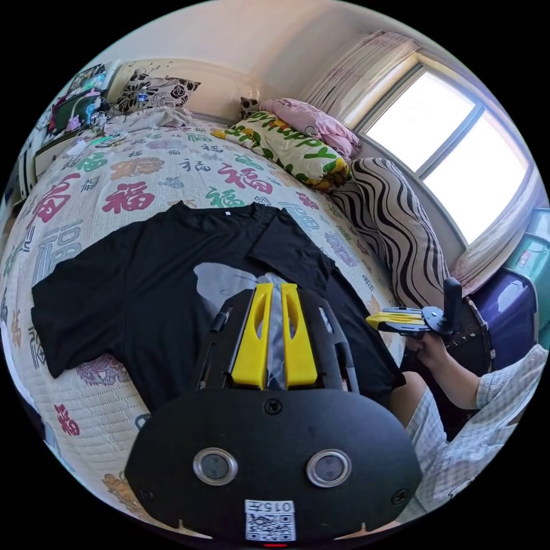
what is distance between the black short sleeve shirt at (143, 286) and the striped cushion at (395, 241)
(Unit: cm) 98.2 cm.
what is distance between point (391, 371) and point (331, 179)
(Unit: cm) 130.7 cm.
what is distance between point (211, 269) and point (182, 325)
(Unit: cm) 12.2 cm.
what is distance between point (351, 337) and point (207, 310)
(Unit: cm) 36.7 cm.
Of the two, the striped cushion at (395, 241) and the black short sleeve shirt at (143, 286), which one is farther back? The striped cushion.
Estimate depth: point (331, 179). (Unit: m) 1.096 m.
